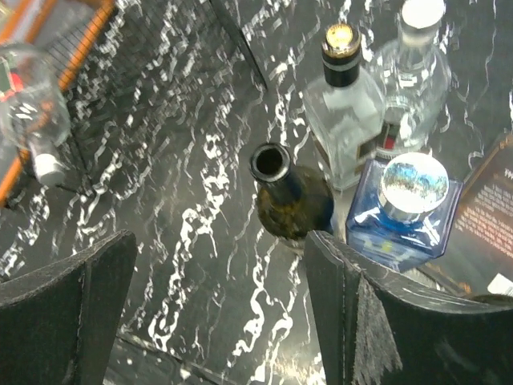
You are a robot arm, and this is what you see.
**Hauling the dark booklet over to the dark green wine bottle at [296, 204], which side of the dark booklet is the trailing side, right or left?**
right

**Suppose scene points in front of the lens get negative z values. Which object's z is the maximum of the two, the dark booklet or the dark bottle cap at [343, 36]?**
the dark bottle cap

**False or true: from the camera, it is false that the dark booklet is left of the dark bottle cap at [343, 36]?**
true

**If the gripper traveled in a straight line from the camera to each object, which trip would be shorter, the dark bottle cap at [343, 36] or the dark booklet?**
the dark bottle cap

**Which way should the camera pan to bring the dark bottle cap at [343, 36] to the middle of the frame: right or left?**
right

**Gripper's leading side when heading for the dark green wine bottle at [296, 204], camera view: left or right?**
right

